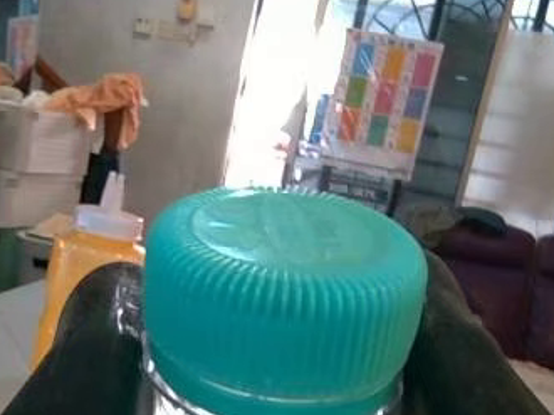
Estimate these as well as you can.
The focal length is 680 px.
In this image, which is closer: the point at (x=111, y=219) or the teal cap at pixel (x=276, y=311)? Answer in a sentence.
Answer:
In the depth comparison of the point at (x=111, y=219) and the teal cap at pixel (x=276, y=311), the closer one is the teal cap at pixel (x=276, y=311).
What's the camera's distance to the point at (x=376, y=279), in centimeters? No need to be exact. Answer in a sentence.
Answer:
Relative to the camera, the point at (x=376, y=279) sits at a depth of 7 centimeters.
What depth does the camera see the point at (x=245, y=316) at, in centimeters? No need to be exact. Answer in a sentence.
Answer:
The camera sees the point at (x=245, y=316) at a depth of 6 centimeters.
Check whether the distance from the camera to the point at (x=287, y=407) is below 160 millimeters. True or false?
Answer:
True
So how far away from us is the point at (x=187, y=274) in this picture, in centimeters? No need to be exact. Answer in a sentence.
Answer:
The camera is separated from the point at (x=187, y=274) by 7 centimeters.
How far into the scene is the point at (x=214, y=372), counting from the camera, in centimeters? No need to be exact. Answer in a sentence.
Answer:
The camera is separated from the point at (x=214, y=372) by 7 centimeters.
